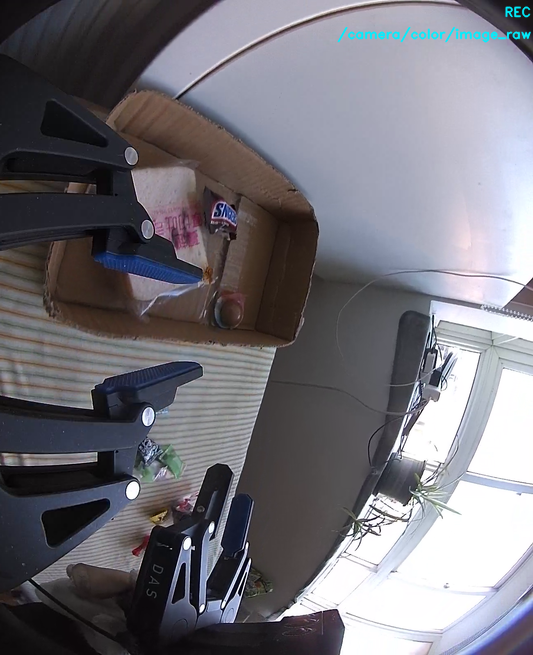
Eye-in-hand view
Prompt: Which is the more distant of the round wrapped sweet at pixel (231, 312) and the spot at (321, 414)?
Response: the spot at (321, 414)

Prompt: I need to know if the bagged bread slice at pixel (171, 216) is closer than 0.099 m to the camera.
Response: no

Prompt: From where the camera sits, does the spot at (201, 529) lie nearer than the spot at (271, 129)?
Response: yes

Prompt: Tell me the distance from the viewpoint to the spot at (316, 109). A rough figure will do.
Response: 0.13 m

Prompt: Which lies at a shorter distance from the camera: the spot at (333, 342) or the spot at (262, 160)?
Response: the spot at (262, 160)

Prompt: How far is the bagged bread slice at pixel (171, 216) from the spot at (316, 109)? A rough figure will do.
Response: 0.14 m

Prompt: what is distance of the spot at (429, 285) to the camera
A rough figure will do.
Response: 0.46 m

